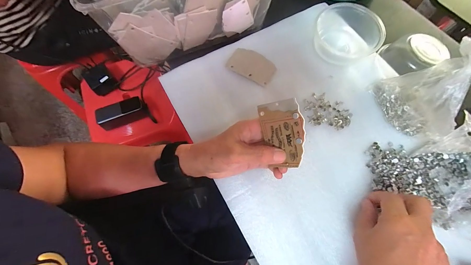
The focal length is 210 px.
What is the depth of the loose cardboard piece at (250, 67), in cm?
37.2
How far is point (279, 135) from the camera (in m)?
0.26
